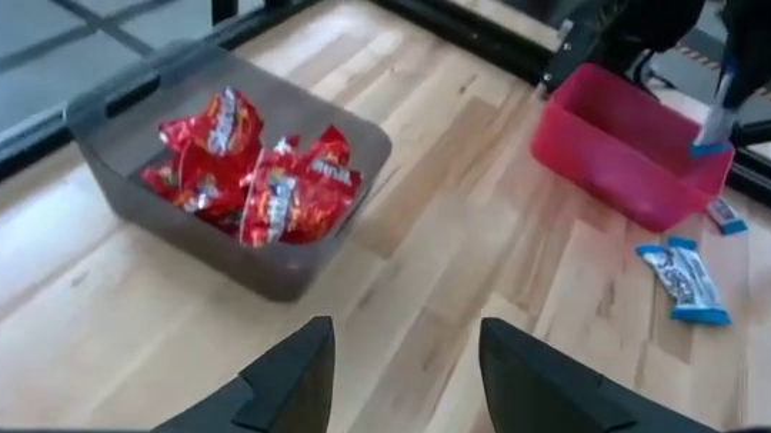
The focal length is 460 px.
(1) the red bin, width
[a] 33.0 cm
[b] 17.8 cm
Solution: b
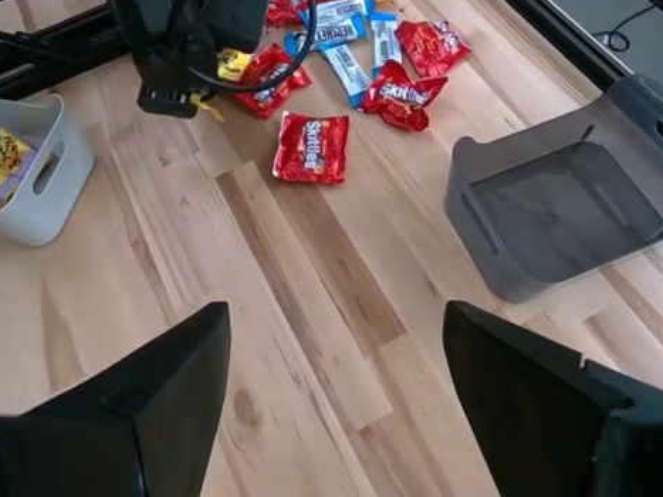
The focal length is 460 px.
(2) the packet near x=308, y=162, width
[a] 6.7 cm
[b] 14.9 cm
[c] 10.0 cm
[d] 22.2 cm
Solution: a
